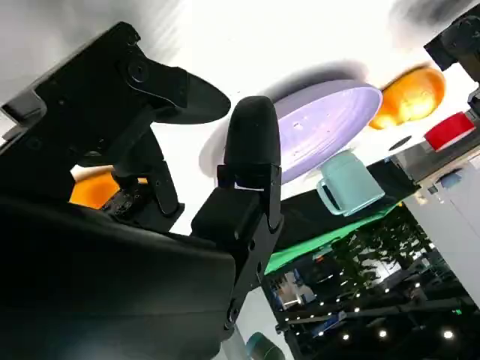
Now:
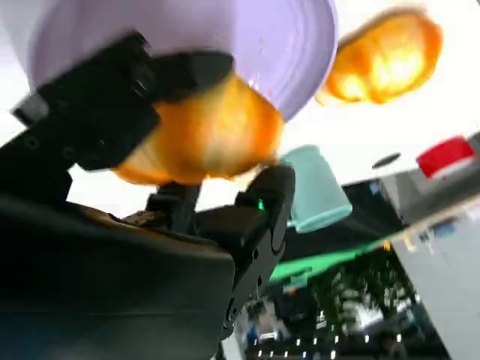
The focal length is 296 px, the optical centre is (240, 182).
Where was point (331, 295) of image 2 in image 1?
[349, 256]
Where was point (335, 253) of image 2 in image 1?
[358, 220]
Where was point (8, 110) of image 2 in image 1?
[178, 182]
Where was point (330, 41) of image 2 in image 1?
[376, 103]
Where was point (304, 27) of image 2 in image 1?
[357, 98]
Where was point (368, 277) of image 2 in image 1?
[382, 234]
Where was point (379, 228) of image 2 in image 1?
[394, 193]
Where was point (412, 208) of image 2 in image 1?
[418, 164]
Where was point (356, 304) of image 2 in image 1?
[374, 260]
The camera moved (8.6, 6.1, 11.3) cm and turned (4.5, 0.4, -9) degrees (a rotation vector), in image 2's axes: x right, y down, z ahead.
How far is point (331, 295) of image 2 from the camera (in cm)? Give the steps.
In image 1: (349, 256)
Lens distortion: small
Without the rotation = (349, 256) rotated by (-4.5, -0.4, 9) degrees = (334, 297)
Parallax in x = 334 - 331 = 3 px, too small to triangulate
Depth by eye: about 367.3 cm
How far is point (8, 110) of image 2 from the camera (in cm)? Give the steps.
In image 1: (178, 182)
Lens distortion: small
Without the rotation = (178, 182) rotated by (-4.5, -0.4, 9) degrees = (175, 195)
Parallax in x = 175 - 8 = 167 px
Pixels from centre = 175 - 240 = -65 px
Depth = (focal length * move right - pixels from centre * move ahead) / parallax = (296 * 8.6 - (-65) * 11.3) / 167 = (2545.6 - (-734.5)) / 167 = 3280.1 / 167 = 19.6 cm
